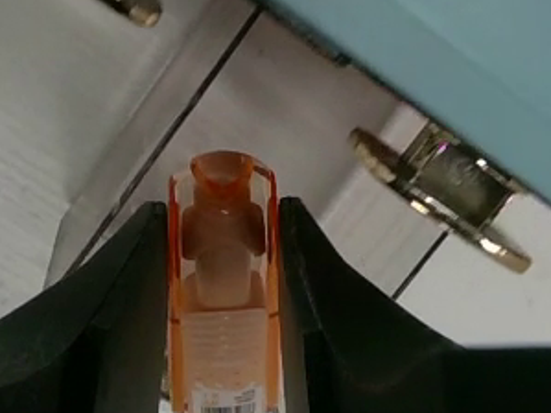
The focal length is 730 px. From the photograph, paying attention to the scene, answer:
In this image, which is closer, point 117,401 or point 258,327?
point 117,401

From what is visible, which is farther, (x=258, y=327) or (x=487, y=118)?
(x=258, y=327)

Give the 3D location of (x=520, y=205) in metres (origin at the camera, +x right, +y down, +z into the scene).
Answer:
(0.091, -0.001, 0.275)

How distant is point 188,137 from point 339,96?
0.05 metres

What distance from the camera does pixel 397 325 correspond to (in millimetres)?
85

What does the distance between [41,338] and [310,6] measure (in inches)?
1.92

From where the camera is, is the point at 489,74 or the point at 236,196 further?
the point at 236,196

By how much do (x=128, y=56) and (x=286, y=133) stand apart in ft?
0.19

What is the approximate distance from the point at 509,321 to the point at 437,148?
0.616 feet

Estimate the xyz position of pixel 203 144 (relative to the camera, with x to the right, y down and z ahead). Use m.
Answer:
(-0.024, -0.021, 0.244)

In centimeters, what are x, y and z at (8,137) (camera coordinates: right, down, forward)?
(-8.6, -2.2, 23.1)

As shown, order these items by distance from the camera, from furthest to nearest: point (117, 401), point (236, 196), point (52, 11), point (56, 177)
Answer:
point (56, 177) → point (52, 11) → point (236, 196) → point (117, 401)

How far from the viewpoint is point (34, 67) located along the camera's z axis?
0.22 m

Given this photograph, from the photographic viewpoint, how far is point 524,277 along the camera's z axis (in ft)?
0.94

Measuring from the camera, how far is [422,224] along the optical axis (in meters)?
0.27

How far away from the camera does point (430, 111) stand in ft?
0.31

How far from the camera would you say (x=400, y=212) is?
0.878 feet

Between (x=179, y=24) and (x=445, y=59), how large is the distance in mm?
151

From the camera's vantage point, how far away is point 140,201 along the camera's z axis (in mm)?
249

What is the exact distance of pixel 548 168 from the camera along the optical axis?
9.9 cm

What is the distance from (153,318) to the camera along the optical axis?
0.381 ft

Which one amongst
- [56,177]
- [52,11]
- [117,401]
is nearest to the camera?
[117,401]
